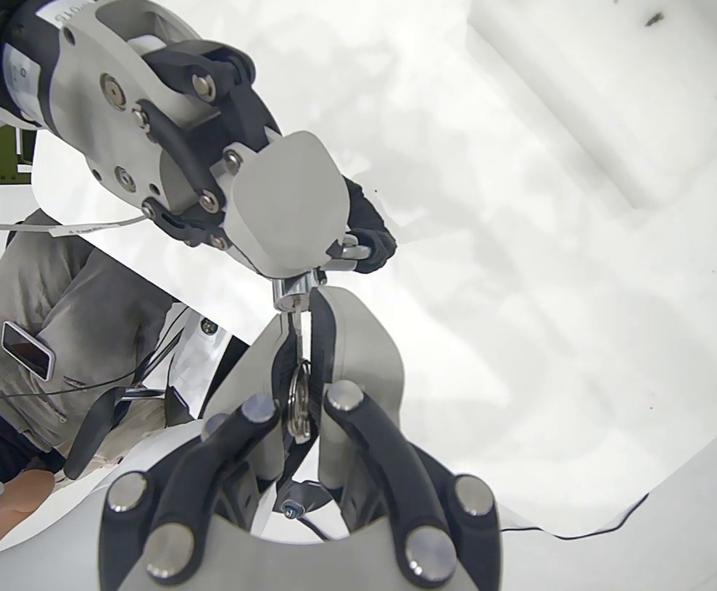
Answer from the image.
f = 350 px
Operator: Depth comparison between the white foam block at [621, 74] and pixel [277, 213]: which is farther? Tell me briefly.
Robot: It's the white foam block at [621, 74].
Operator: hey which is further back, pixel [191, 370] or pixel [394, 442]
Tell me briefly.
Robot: The more distant is pixel [191, 370].
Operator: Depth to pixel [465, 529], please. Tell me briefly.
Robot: Pixel [465, 529] sits about 6.4 cm away.
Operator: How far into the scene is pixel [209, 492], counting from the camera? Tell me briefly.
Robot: It's about 6.1 cm away.
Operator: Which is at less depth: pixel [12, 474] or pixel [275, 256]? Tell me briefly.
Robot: pixel [275, 256]
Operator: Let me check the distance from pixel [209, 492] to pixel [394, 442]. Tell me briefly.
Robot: Around 3.9 cm.
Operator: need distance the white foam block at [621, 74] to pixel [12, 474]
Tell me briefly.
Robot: It comes to 117.8 cm.
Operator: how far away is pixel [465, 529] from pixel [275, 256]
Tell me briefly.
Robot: Best guess: 9.0 cm.
